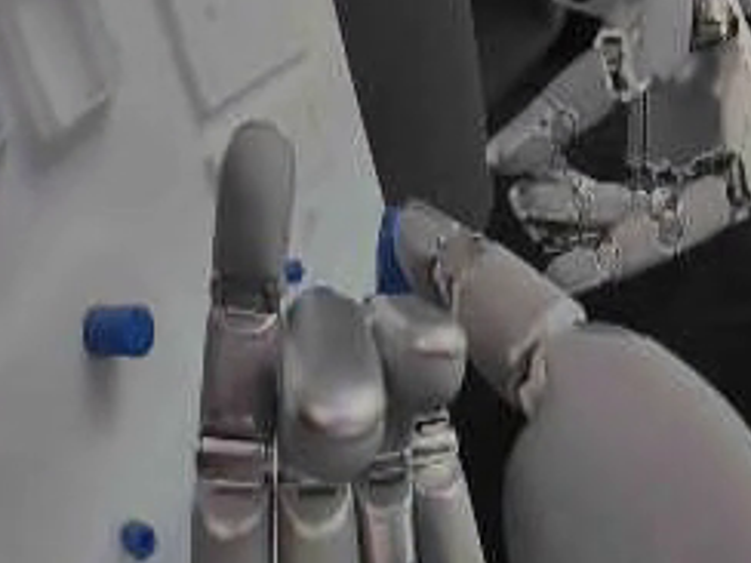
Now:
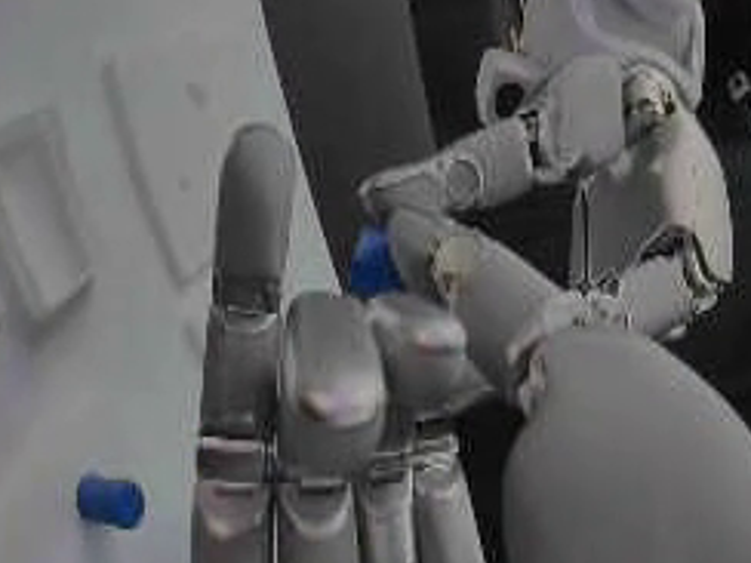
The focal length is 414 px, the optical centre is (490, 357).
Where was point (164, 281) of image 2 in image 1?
[186, 111]
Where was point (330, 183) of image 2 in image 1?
[360, 28]
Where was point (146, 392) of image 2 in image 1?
[161, 222]
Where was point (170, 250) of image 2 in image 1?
[194, 78]
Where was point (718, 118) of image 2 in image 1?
out of view
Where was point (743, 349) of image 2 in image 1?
out of view
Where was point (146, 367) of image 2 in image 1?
[162, 196]
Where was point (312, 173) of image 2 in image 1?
[345, 21]
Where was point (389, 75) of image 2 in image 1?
out of view
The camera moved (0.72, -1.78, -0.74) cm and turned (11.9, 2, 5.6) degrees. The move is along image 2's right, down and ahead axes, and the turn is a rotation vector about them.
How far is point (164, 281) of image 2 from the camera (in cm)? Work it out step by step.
In image 1: (186, 111)
Lens distortion: too large to triangulate
Estimated depth ≈ 18.5 cm
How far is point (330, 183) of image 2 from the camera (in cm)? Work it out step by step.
In image 1: (360, 28)
Lens distortion: too large to triangulate
Estimated depth ≈ 37.2 cm
